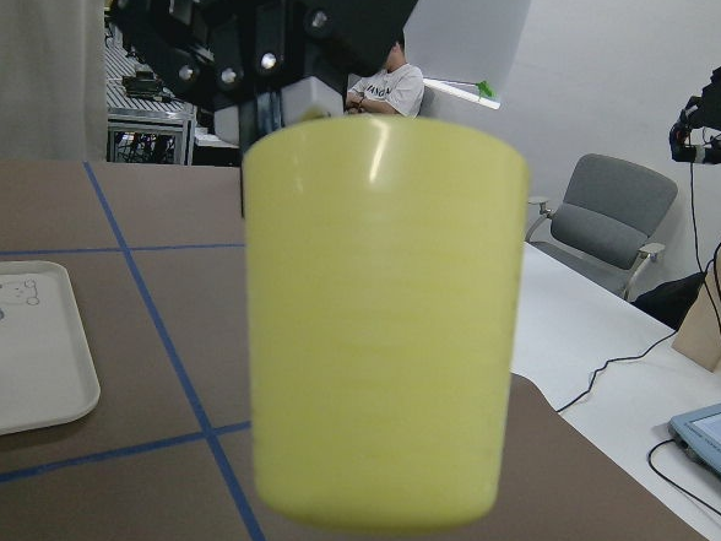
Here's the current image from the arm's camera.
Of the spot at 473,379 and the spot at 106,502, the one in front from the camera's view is the spot at 473,379.
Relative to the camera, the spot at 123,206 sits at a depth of 97.7 cm.
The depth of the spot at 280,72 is 17.9 cm.
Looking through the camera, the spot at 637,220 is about 242.1 cm away.
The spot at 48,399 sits 54.0 cm from the camera.
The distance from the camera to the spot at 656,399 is 96.7 cm.
